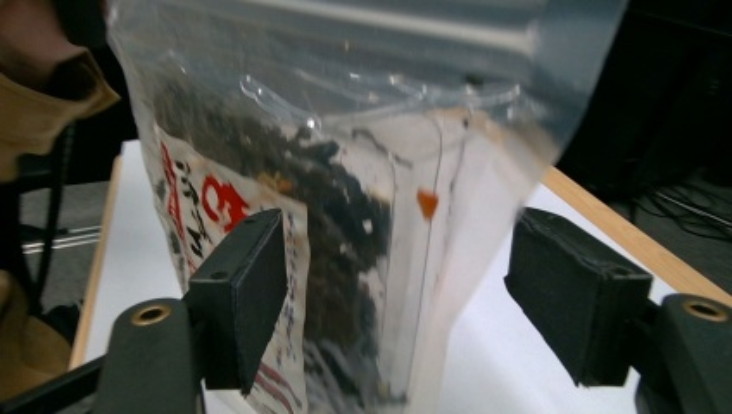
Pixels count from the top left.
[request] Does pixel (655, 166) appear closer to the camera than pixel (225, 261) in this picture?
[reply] no
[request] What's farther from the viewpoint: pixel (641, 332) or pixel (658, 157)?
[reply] pixel (658, 157)
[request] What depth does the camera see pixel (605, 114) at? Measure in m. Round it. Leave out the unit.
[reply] 1.4
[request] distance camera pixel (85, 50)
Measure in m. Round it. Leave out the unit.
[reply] 0.3
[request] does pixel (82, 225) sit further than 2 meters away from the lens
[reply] no
